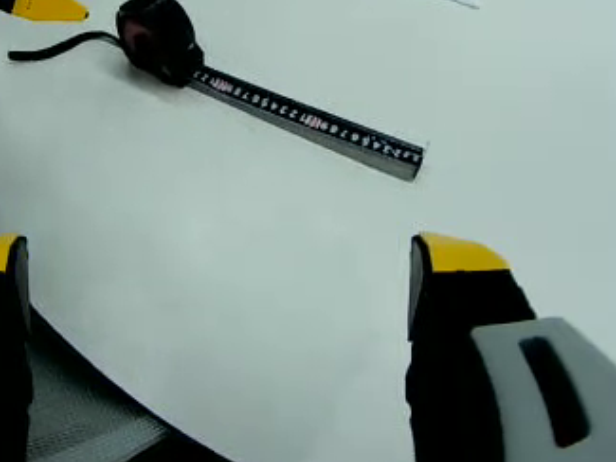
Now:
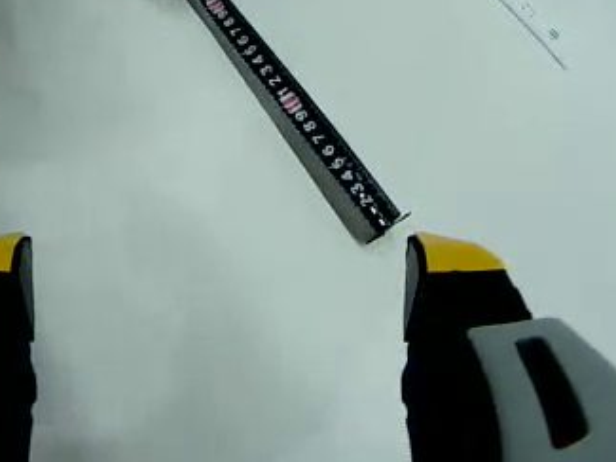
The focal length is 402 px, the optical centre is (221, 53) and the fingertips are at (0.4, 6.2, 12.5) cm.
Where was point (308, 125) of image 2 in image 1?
[332, 129]
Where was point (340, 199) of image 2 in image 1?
[379, 161]
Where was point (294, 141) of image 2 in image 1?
[328, 143]
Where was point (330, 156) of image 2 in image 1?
[358, 139]
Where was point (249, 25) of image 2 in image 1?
[254, 86]
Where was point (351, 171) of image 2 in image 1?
[377, 141]
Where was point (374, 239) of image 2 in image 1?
[415, 174]
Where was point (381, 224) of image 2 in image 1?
[415, 160]
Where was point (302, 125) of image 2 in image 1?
[329, 131]
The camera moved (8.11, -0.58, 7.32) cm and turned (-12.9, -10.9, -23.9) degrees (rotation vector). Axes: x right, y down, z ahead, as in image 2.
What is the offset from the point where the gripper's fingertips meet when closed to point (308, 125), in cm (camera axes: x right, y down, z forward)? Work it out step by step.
In image 1: (332, 129)
Lens distortion: small
Without the rotation = (332, 129) rotated by (12.9, 10.9, 23.9) degrees = (389, 98)
Shift in x = 389 - 308 = 81 px
Pixels from centre = 389 - 221 = 168 px
Depth = (focal length * move right - pixels from centre * move ahead) / shift = (402 * 8.11 - 168 * 7.32) / 81 = (3260.22 - 1229.76) / 81 = 2030.46 / 81 = 25.1 cm
Right of the camera: about 5.6 cm
Down from the camera: about 4.6 cm
Offset = (right, down, depth) - fingertips = (5.6, 4.6, 25.1) - (0.4, 6.2, 12.5) = (5.2, -1.6, 12.6) cm
Would the fingertips close on that exact spot? no
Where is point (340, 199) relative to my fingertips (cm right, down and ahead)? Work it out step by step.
In image 1: (379, 161)
Lens distortion: large, but it has little effect on this depth
Without the rotation = (379, 161) rotated by (12.9, 10.9, 23.9) degrees = (419, 147)
Shift in x = 419 - 340 = 79 px
Pixels from centre = 419 - 221 = 198 px
Depth = (focal length * move right - pixels from centre * move ahead) / shift = (402 * 8.11 - 198 * 7.32) / 79 = (3260.22 - 1449.36) / 79 = 1810.86 / 79 = 22.9 cm
Right of the camera: about 7.3 cm
Down from the camera: about 9.0 cm
Offset = (right, down, depth) - fingertips = (7.3, 9.0, 22.9) - (0.4, 6.2, 12.5) = (6.9, 2.8, 10.4) cm
Would the fingertips close on that exact spot? no
